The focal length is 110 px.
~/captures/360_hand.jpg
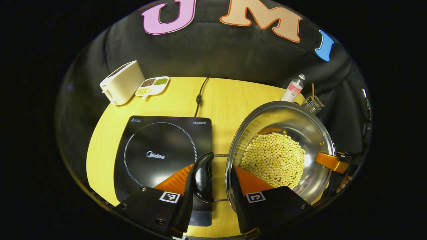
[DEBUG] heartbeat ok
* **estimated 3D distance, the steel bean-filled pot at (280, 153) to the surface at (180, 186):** 19.3 centimeters
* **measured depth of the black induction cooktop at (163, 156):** 19.7 centimeters
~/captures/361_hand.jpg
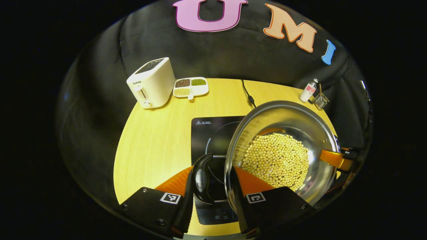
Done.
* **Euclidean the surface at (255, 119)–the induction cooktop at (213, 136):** 12.8 centimeters
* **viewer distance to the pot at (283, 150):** 17.9 centimeters
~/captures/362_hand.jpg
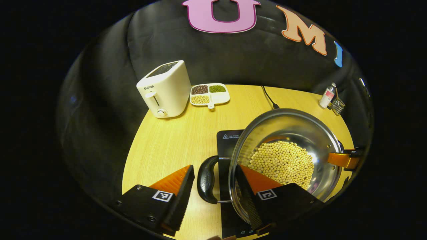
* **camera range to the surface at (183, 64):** 33.2 centimeters
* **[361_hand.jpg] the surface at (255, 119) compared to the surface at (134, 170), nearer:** the surface at (255, 119)
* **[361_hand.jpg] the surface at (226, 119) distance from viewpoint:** 29.0 centimeters
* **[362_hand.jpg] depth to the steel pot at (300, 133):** 17.8 centimeters
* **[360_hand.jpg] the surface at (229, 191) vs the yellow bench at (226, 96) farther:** the yellow bench at (226, 96)
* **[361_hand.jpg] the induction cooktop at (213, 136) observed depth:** 25.8 centimeters
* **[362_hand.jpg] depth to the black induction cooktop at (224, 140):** 23.1 centimeters
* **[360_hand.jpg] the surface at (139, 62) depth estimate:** 37.0 centimeters
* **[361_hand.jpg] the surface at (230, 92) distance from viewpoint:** 45.2 centimeters
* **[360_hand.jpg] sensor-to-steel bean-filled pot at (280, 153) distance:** 17.7 centimeters
